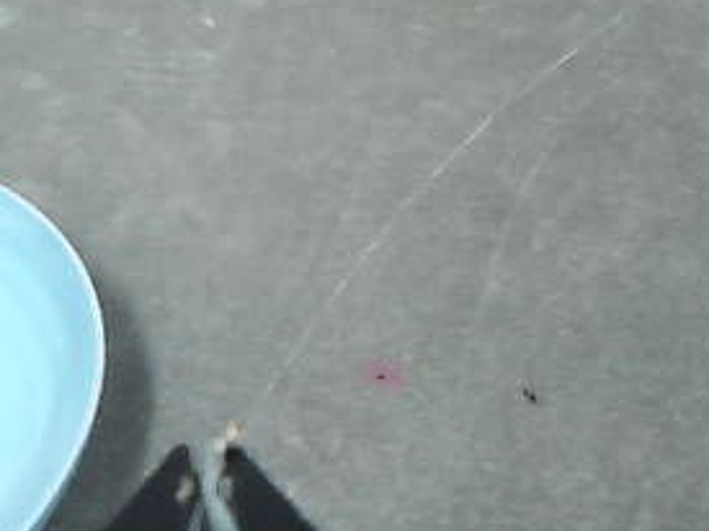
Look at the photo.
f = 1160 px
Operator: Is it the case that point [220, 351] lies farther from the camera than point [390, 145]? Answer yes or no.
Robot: no
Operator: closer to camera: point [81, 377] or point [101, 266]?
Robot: Looks like point [81, 377].
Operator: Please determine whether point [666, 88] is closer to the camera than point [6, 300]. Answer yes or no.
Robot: no
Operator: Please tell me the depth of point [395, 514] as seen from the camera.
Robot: 26.6 centimeters, roughly.
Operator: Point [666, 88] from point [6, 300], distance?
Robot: Roughly 24.3 centimeters in a straight line.
